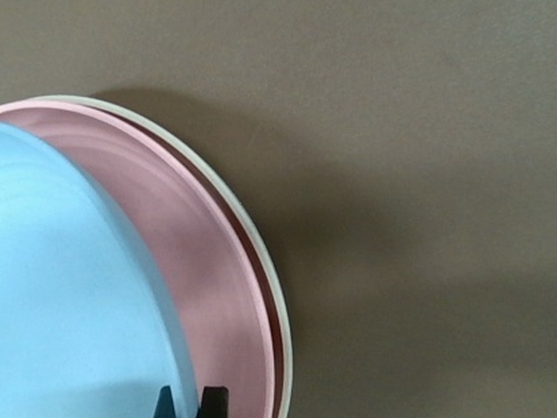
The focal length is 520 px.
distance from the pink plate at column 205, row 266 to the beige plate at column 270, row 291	2.7cm
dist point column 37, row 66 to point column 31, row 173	6.3cm
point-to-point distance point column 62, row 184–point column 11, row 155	2.3cm
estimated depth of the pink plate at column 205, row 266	20.2cm
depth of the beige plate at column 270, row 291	19.8cm
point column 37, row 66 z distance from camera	22.6cm
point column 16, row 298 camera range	21.0cm
